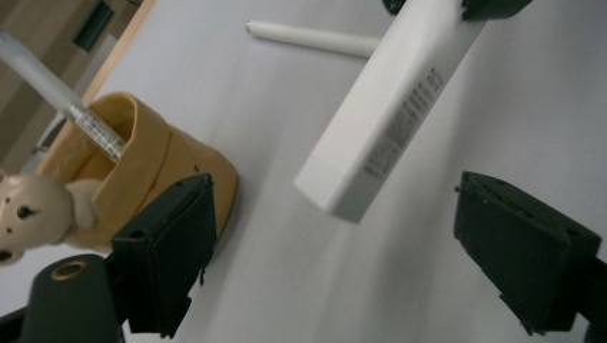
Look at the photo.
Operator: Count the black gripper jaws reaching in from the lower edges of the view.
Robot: Two jaws.
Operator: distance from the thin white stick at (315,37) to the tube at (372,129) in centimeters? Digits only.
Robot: 14.7
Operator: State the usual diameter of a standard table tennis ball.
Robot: A standard table tennis ball is 40 millimetres in diameter.
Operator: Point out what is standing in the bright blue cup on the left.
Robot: The cup is tan, not blue; it holds a clear pen-like item.
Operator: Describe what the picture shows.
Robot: Two black jaws frame a pale surface with a long white box, a thin white stick lying behind it, and a tan cup with a small animal figure and a clear pen-like item in it.
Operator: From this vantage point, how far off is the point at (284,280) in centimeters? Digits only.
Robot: 16.1
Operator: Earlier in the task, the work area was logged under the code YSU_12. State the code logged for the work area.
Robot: The work area was logged under the code YSU_12.
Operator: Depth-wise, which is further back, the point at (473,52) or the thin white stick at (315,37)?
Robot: thin white stick at (315,37)
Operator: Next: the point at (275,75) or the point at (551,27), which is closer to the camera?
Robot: point at (551,27)
